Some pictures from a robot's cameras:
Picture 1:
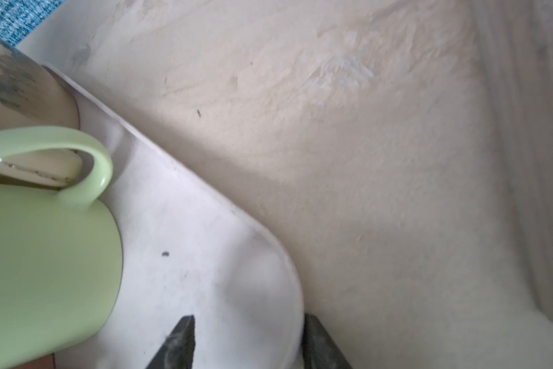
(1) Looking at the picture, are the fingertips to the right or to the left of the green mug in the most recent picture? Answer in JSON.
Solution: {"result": "right"}
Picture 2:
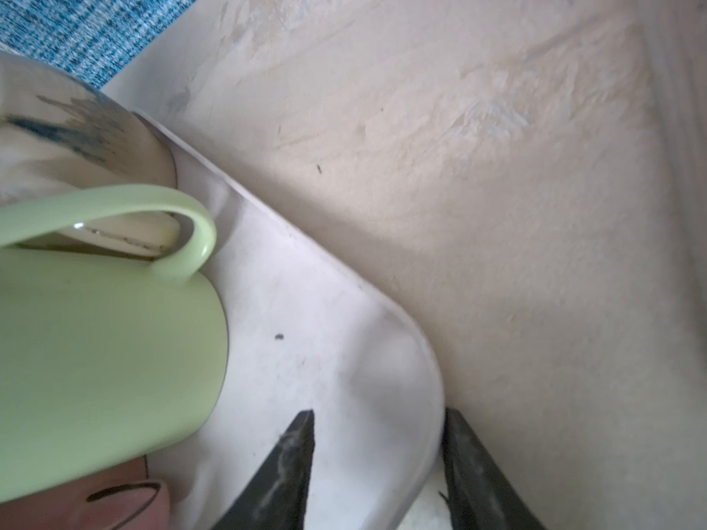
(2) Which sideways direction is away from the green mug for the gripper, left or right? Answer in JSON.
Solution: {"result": "right"}
